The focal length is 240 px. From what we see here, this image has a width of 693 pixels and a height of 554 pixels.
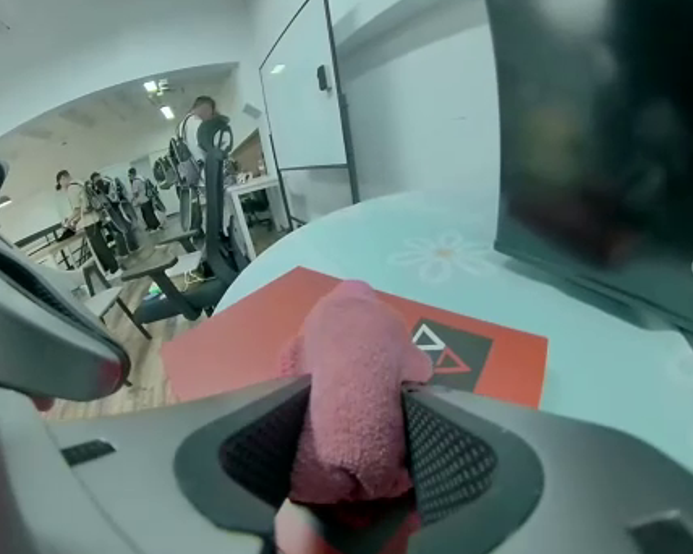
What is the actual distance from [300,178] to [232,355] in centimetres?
239.8

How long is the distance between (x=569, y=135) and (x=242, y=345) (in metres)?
0.32

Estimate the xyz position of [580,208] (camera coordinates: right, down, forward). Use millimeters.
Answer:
(207, -58, 158)

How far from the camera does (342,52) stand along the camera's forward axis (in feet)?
3.39

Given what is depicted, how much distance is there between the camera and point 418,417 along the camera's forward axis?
0.09m

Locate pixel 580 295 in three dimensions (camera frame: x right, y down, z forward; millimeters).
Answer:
(243, 24, 194)

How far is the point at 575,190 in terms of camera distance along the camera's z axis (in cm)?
15.7

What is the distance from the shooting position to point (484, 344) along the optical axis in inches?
5.47

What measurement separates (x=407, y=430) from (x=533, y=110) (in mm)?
268

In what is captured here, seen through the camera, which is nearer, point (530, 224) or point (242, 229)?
point (530, 224)

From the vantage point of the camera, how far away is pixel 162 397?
3.465 feet

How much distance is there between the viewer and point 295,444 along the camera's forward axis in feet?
0.29

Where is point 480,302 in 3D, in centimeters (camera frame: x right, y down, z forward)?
(13.5, 2.7, 22.8)

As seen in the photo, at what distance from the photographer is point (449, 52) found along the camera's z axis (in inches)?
26.16

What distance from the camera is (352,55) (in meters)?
1.05

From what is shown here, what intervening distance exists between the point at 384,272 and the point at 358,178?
133.5 cm

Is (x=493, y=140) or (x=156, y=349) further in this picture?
(x=156, y=349)

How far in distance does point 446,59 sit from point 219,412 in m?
1.15

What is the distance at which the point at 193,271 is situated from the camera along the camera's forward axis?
1065 millimetres

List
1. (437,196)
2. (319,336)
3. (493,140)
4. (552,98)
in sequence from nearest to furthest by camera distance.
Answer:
(319,336)
(552,98)
(437,196)
(493,140)

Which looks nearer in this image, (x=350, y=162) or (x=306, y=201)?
(x=350, y=162)

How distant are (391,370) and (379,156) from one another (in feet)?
4.48

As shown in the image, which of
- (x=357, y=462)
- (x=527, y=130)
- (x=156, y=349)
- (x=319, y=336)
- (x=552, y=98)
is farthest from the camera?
(x=156, y=349)
